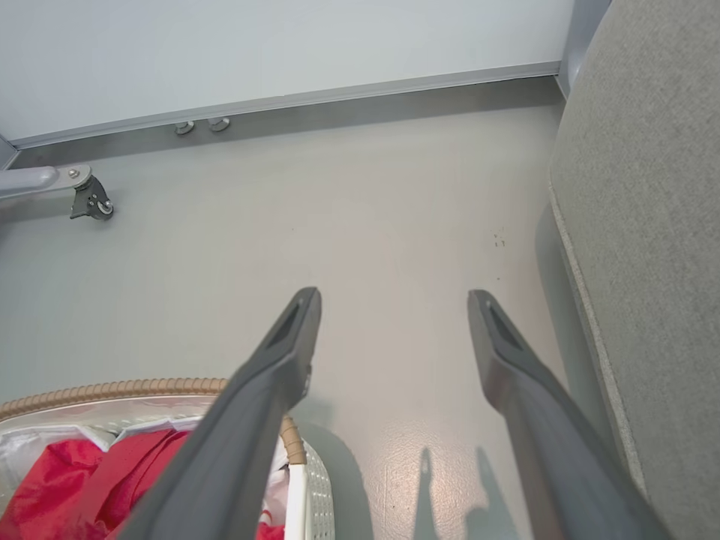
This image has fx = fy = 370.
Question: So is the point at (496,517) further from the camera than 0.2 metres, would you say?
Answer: yes

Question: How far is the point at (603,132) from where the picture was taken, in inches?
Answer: 9.9 inches

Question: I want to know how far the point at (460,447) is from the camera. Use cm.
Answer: 35.3 centimetres

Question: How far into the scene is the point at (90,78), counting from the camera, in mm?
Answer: 631 millimetres

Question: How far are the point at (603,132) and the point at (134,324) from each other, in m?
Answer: 0.583 metres

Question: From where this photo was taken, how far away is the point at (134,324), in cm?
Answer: 52.8 centimetres

